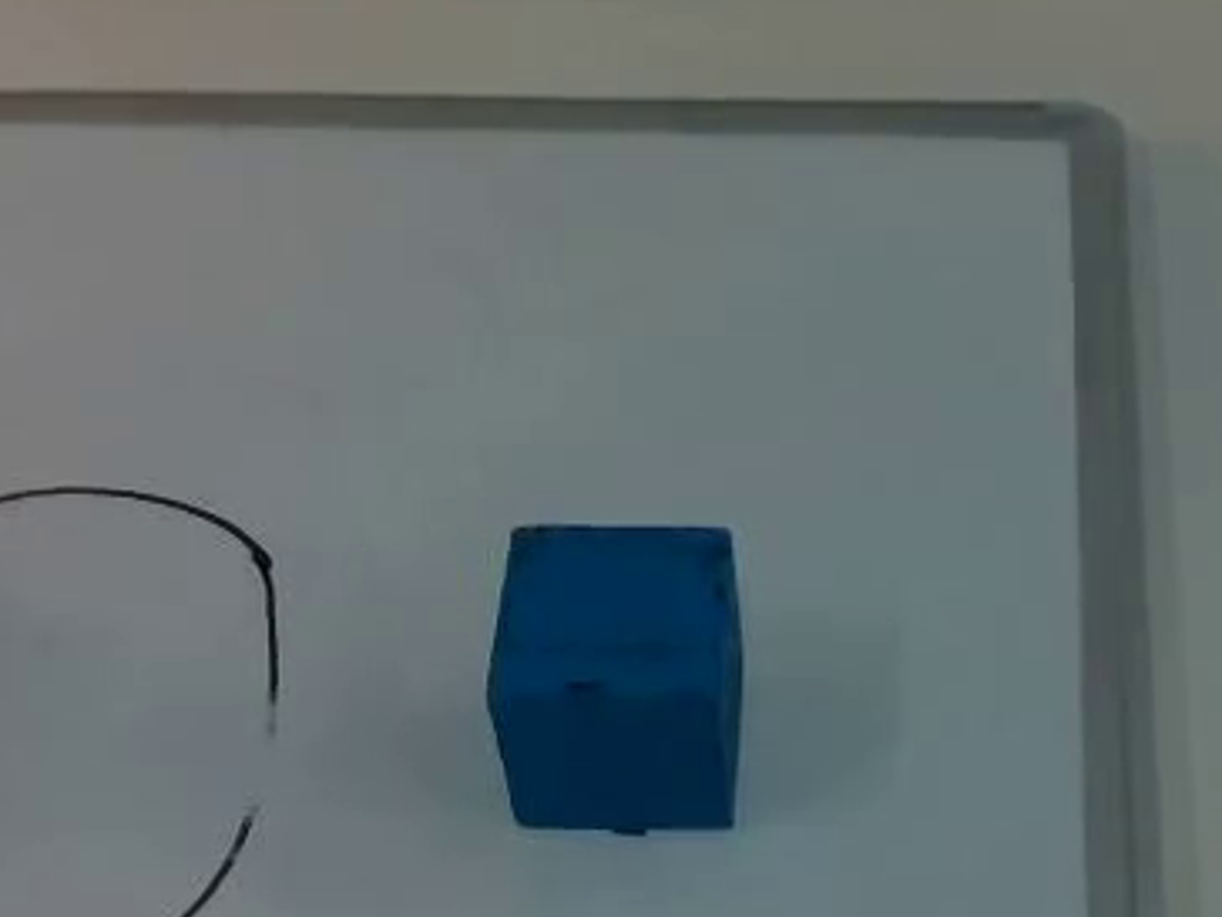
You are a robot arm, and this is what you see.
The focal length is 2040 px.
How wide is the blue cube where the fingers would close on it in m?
about 0.053 metres
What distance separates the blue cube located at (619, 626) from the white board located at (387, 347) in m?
about 0.186 metres
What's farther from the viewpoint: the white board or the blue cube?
the white board
